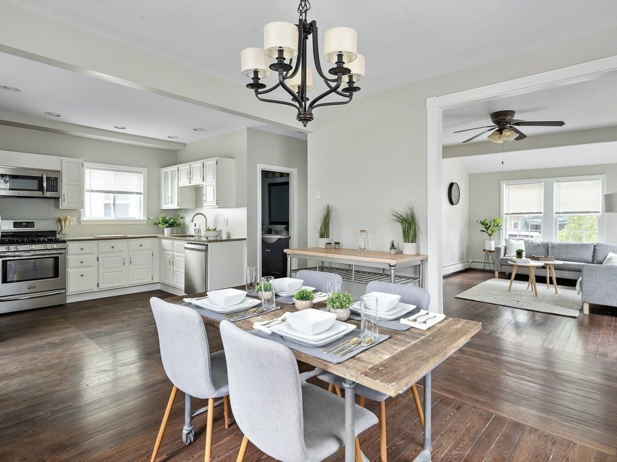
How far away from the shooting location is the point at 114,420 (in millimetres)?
2116

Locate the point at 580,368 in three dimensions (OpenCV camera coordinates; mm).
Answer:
(2169, 1100, 2781)

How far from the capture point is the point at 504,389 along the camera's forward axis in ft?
8.06

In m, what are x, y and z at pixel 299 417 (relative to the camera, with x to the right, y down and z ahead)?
(-0.03, 0.59, 1.11)

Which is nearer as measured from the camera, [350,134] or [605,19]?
[605,19]

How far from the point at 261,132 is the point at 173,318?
174 inches

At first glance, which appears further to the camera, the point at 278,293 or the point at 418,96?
the point at 418,96

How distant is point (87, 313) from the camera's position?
4.46 metres

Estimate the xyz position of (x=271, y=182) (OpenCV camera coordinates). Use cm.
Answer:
(-64, -85, 624)

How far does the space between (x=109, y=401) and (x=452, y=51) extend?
3.72 meters

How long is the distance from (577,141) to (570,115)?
1.04m

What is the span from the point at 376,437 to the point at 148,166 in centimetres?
592

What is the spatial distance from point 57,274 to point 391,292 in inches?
185

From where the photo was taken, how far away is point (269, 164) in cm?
565

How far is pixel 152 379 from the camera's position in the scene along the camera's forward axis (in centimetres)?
266

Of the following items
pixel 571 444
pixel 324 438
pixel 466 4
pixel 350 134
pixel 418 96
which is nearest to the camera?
pixel 324 438

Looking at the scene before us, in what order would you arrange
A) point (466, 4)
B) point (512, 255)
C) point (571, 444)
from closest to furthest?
point (571, 444) < point (466, 4) < point (512, 255)

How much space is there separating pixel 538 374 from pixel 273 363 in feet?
8.38

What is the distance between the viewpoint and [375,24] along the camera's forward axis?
100 inches

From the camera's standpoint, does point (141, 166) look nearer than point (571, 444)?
No

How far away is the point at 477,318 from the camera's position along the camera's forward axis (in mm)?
4228

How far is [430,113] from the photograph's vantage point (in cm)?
354

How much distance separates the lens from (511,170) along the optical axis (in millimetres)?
7787
